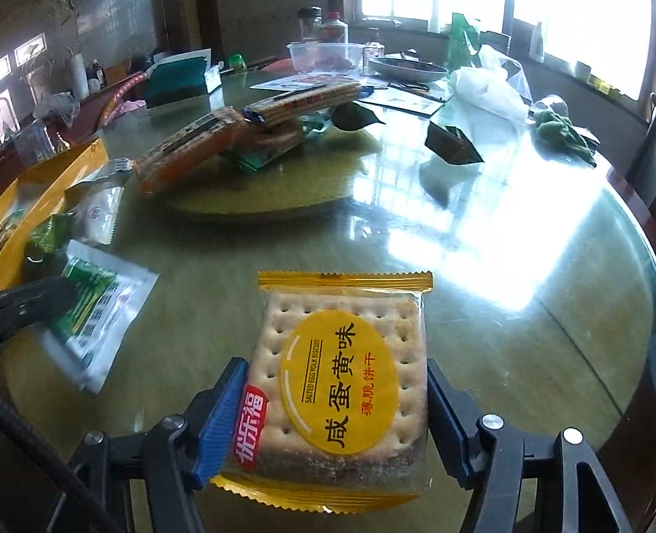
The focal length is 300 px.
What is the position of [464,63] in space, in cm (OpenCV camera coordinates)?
(35.8, -55.2, 59.7)

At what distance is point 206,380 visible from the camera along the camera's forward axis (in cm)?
14.6

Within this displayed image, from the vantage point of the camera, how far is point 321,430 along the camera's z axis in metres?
0.09

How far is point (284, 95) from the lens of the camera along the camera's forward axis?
0.25 m

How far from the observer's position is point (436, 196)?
0.813ft

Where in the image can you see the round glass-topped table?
[578,259]

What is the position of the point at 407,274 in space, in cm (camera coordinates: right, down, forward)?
(3.6, 0.3, 13.1)

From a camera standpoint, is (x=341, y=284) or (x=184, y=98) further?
(x=184, y=98)

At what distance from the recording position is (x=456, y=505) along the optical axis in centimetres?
9.6

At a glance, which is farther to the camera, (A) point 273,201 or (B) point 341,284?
(A) point 273,201

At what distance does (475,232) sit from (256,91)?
17.40 inches

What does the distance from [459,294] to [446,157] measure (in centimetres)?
13.2

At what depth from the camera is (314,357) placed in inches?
4.16

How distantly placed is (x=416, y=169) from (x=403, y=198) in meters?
0.06

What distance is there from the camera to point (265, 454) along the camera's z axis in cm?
8.2

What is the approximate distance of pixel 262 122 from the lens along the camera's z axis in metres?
0.23

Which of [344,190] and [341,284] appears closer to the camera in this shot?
[341,284]

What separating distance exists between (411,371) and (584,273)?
0.21 m

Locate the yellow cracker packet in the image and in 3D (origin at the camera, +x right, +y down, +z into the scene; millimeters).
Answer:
[341,370], at (5, 37, 101)
